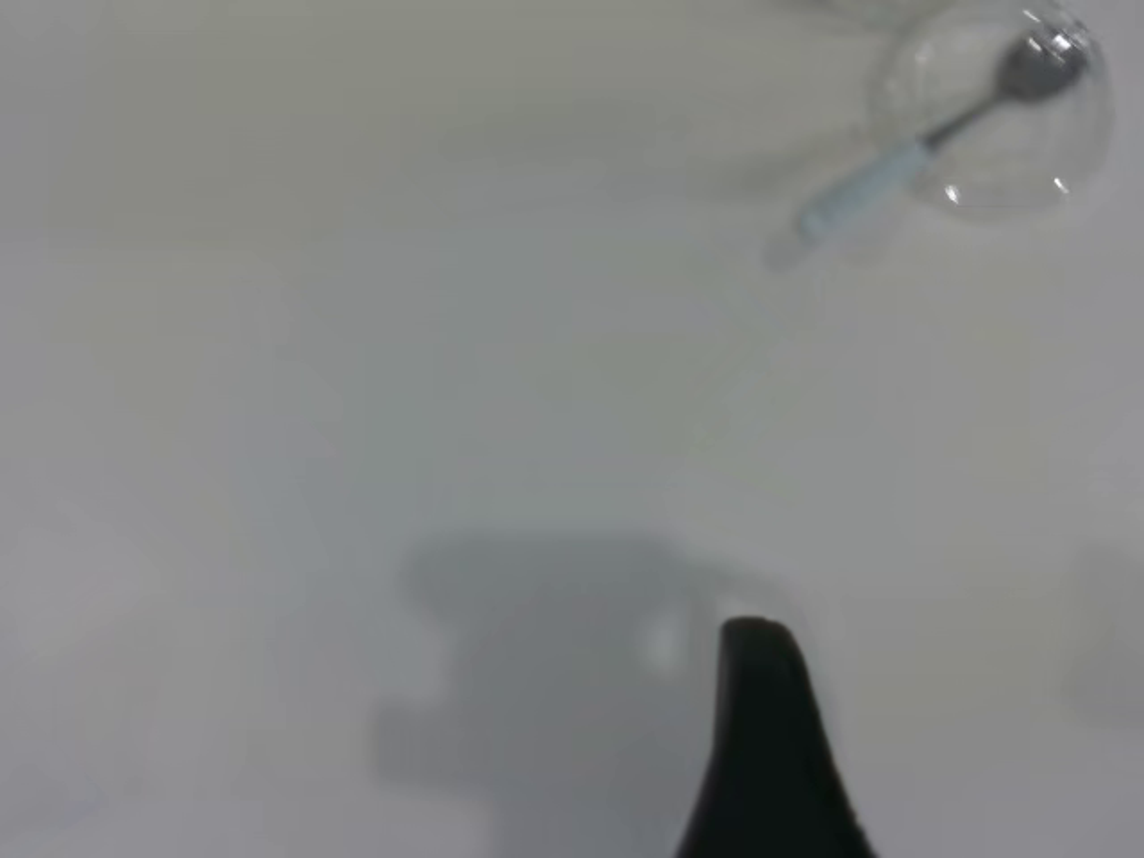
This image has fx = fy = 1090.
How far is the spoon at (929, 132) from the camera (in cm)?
42.2
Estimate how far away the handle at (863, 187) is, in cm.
41.8
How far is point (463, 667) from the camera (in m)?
0.41
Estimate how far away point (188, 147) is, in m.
0.44
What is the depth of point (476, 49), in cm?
44.0
